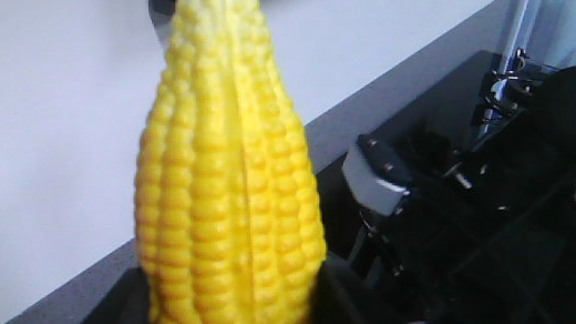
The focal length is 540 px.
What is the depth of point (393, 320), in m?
0.092
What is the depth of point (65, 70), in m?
0.512
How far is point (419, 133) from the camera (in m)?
0.849
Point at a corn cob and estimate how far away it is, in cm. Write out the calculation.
Pixel: (230, 231)
Opposite edges: (135, 205), (317, 202)
Apparent size = sqrt((317 - 135)**2 + (205 - 202)**2) = 182 px
Actual size ~ 3.8 cm
Depth = focal length * actual size / apparent size = 540 * 3.8 / 182 = 11.3 cm
